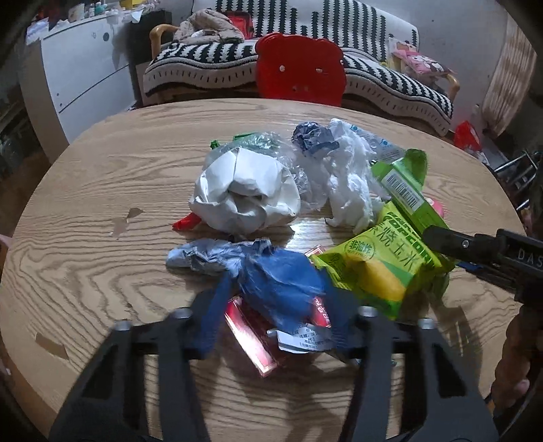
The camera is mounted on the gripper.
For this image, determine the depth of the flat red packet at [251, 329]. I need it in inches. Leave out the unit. 4.2
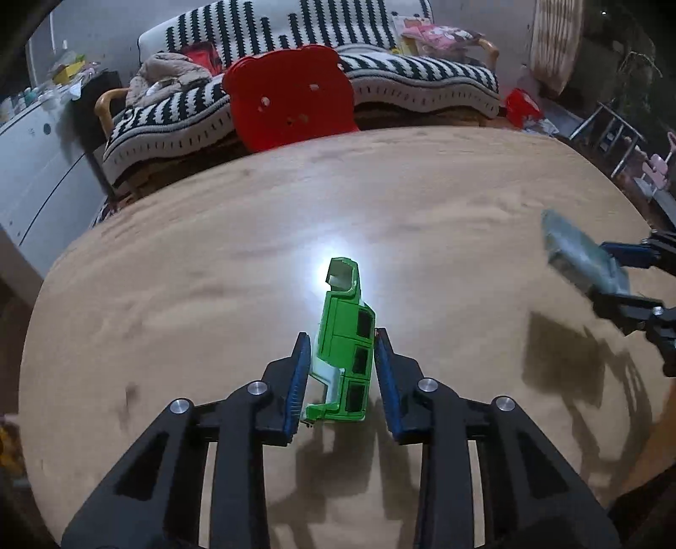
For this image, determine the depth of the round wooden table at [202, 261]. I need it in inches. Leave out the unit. 8.3
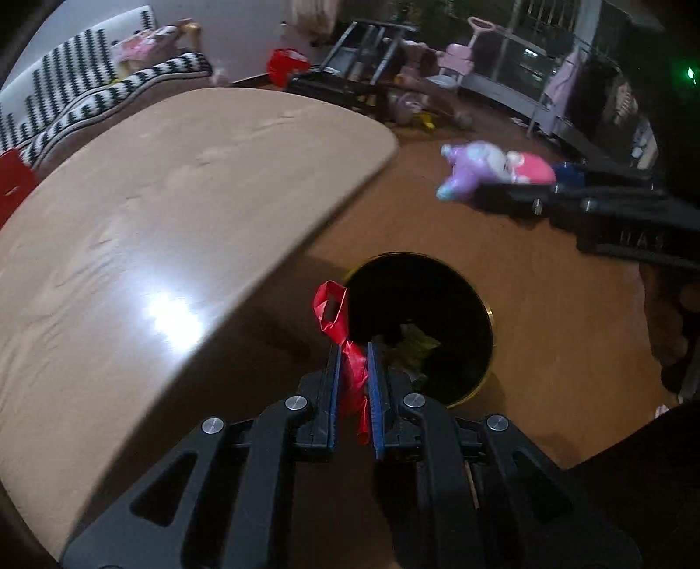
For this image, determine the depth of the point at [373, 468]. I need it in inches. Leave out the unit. 17.7
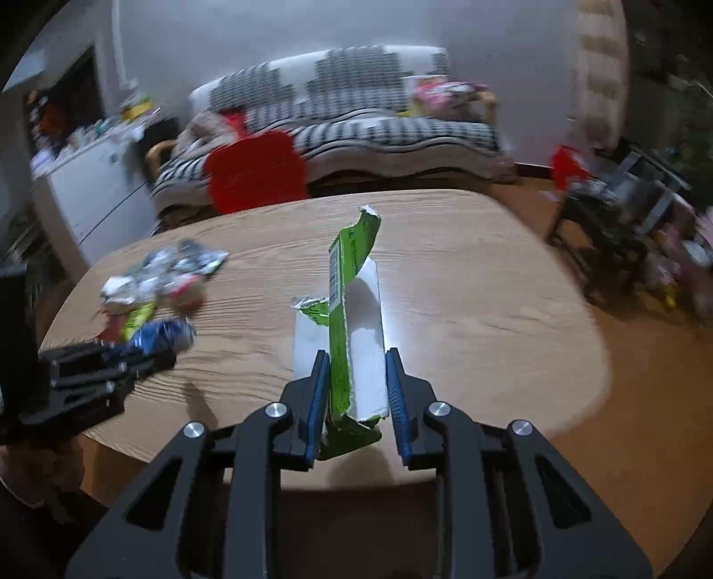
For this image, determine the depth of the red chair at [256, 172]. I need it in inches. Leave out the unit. 32.1
